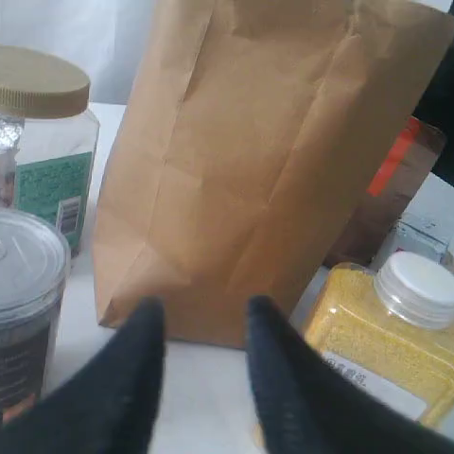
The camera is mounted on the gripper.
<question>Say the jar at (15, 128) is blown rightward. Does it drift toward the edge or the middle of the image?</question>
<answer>the middle</answer>
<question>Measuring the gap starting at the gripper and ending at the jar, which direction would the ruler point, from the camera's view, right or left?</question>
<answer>left</answer>
